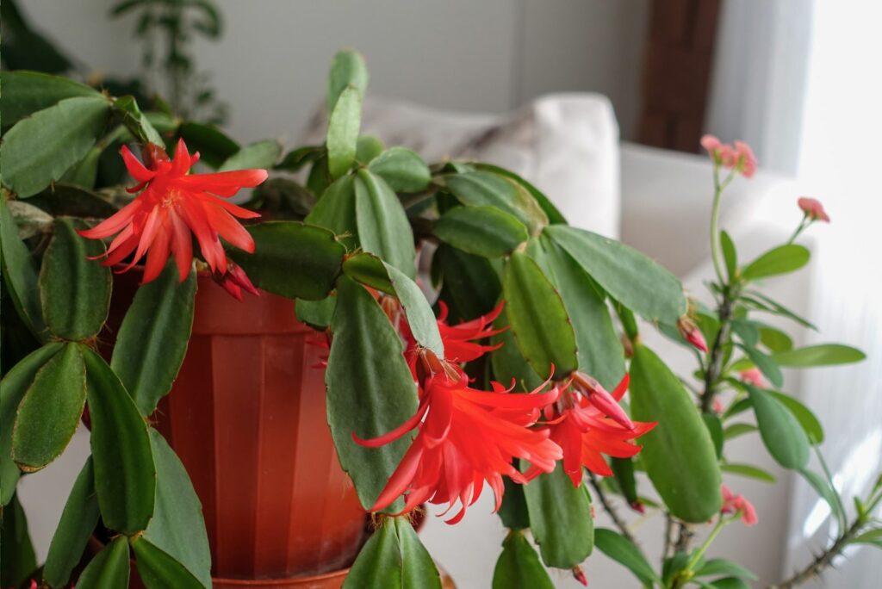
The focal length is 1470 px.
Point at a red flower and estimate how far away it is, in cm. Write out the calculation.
Location: (465, 443)
Edges: (371, 507), (556, 396)
Span in pixels = √((556 − 371)² + (507 − 396)²) = 216 px
Physical span ≈ 6.6 cm
Distance = focal length × physical span / span in pixels = 1470 × 6.6 / 216 = 44.9 cm
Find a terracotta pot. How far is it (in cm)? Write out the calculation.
Location: (260, 442)
Edges: (210, 278), (297, 585)
Span in pixels = √((297 − 210)² + (585 − 278)²) = 319 px
Physical span ≈ 11.7 cm
Distance = focal length × physical span / span in pixels = 1470 × 11.7 / 319 = 53.9 cm
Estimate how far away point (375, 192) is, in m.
0.53
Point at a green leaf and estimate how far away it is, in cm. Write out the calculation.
Location: (367, 389)
Edges: (357, 283), (374, 502)
Span in pixels = √((374 − 357)² + (502 − 283)²) = 220 px
Physical span ≈ 7.0 cm
Distance = focal length × physical span / span in pixels = 1470 × 7.0 / 220 = 46.8 cm
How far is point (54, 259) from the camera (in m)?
0.51
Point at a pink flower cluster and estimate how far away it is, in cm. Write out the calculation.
Location: (731, 155)
Edges: (701, 139), (756, 168)
Span in pixels = √((756 − 701)² + (168 − 139)²) = 62 px
Physical span ≈ 2.7 cm
Distance = focal length × physical span / span in pixels = 1470 × 2.7 / 62 = 64.0 cm
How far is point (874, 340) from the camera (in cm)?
90.6
